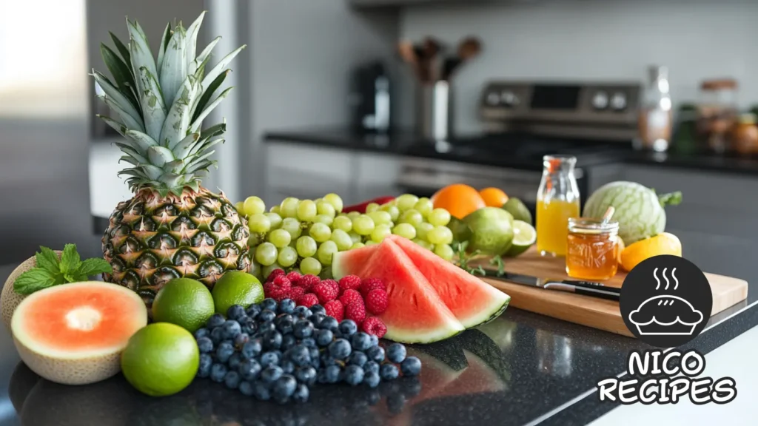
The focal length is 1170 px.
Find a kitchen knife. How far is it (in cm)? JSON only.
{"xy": [559, 284], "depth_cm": 118.3}
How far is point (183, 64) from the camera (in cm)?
106.1
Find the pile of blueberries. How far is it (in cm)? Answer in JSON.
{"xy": [293, 352], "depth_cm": 95.5}
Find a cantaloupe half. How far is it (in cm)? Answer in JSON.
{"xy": [77, 330], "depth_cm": 97.9}
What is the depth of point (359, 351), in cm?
97.9
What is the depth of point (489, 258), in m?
1.333
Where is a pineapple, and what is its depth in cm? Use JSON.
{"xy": [169, 164], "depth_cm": 107.5}
